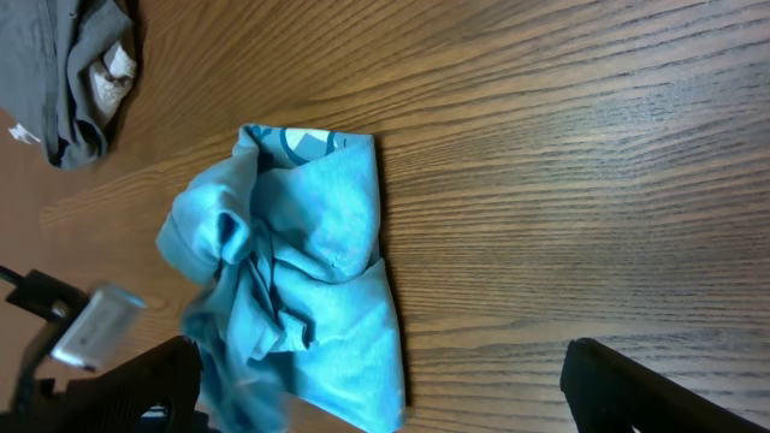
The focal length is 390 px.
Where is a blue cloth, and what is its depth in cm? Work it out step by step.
Position in the image: (268, 235)
Opposite edges: (256, 125), (291, 392)
Apparent size = √((291 - 256)² + (392 - 125)²) = 269 px
Physical size ≈ 20.7 cm
Distance = focal length × physical size / apparent size = 390 × 20.7 / 269 = 30.0 cm
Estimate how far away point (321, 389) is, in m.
0.283
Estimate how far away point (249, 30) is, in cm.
32.4
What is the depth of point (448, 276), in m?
0.245
